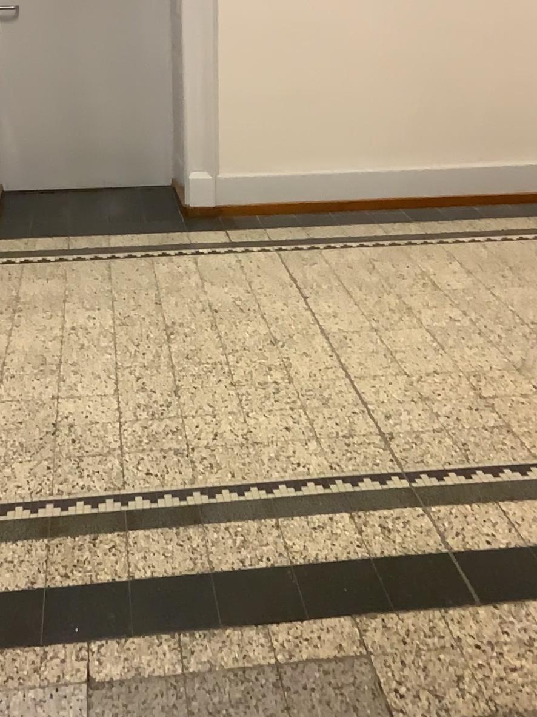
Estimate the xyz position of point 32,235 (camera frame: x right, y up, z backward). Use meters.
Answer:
(-1.19, 0.62, -4.79)

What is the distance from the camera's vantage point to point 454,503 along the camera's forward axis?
2683mm

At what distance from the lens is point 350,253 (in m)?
4.62

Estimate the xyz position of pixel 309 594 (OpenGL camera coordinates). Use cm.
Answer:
(10, -56, -231)

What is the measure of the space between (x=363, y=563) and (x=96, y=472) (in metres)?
0.84

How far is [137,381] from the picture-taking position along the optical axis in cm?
333

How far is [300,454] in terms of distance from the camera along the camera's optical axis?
2.91 m

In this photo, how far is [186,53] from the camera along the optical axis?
479cm

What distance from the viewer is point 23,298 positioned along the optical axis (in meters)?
4.01

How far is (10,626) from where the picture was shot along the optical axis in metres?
2.18

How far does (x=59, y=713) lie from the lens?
6.40ft

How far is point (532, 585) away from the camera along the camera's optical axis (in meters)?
2.35

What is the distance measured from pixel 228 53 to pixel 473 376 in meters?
2.35

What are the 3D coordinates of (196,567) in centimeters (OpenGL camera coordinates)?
(-18, -51, -240)
